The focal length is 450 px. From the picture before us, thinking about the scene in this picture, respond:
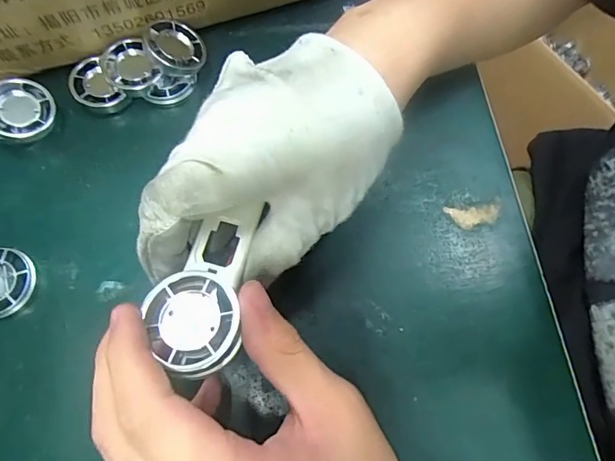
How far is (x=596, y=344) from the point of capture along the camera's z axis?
1.007 feet

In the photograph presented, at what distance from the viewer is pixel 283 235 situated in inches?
7.64

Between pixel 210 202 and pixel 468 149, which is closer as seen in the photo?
pixel 210 202

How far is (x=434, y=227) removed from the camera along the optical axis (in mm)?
271

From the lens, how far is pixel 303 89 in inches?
7.28

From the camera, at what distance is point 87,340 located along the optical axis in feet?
0.801

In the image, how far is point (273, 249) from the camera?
0.636ft

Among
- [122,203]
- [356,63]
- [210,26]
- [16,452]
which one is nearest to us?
[356,63]

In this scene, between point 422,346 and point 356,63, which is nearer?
point 356,63

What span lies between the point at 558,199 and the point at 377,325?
0.715ft

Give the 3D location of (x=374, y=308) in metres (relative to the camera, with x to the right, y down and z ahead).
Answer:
(0.038, 0.044, 0.254)

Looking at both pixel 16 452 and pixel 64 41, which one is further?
pixel 64 41

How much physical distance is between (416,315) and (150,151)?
19.0 cm

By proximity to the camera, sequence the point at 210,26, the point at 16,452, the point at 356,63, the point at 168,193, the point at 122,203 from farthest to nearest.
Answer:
the point at 210,26, the point at 122,203, the point at 16,452, the point at 356,63, the point at 168,193

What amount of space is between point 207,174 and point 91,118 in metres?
0.167

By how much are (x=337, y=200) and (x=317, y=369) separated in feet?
0.232

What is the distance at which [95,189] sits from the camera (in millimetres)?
275

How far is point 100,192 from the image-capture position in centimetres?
27.5

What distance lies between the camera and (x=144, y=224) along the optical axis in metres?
0.170

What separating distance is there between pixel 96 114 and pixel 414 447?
0.886 feet

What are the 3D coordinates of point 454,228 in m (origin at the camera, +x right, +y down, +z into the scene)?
(0.088, -0.001, 0.271)

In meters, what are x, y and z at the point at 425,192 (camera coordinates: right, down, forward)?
(0.072, -0.023, 0.279)

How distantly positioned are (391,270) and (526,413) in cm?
10.2
